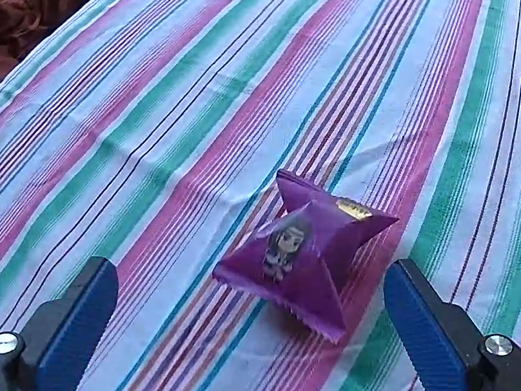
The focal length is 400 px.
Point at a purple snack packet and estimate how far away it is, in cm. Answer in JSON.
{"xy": [296, 261], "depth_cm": 14.1}
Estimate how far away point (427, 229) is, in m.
0.165
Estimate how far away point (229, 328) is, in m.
0.156
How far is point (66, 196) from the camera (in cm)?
21.4
